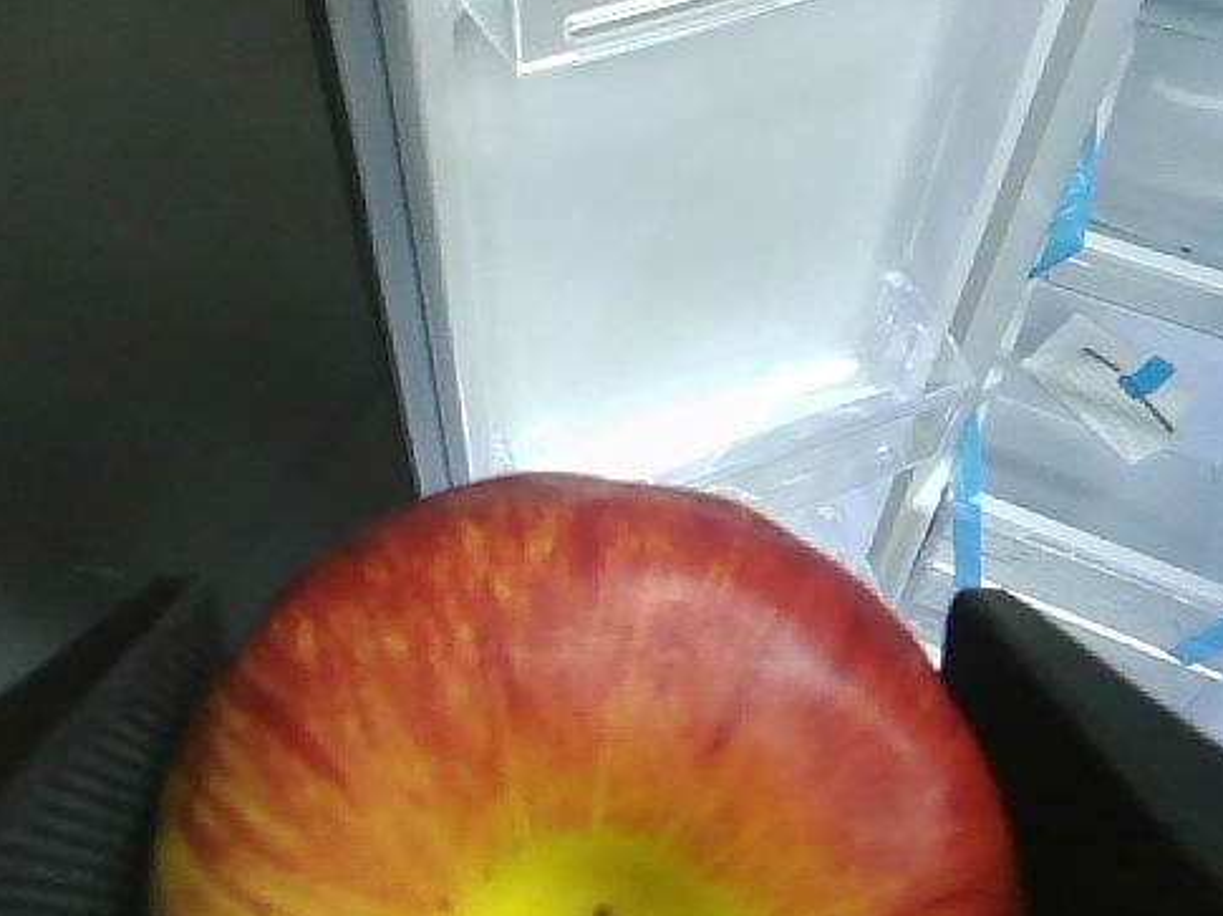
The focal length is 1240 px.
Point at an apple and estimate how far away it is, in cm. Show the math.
Pixel: (573, 740)
Edges: (185, 740), (972, 740)
Span in pixels = 972 - 185 = 787 px
Real span ≈ 6.2 cm
Depth = focal length × real span / span in pixels = 1240 × 6.2 / 787 = 9.8 cm
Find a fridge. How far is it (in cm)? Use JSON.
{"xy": [858, 167], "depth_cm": 67.7}
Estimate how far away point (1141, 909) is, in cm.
8.1
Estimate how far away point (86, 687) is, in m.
0.092
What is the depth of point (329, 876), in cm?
8.9
